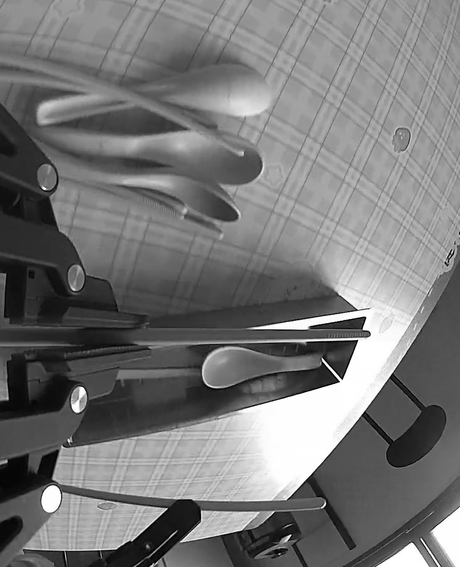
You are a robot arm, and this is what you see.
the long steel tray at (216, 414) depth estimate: 26.1cm
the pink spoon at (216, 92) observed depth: 16.9cm
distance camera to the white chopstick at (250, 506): 15.9cm
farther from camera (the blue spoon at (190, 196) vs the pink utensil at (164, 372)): The pink utensil
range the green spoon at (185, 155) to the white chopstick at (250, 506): 21.9cm
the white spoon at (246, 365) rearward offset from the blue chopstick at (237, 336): 15.0cm
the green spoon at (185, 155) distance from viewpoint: 18.6cm
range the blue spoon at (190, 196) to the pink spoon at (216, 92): 6.9cm
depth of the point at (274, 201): 23.8cm
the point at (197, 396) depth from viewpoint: 27.7cm
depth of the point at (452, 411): 84.3cm
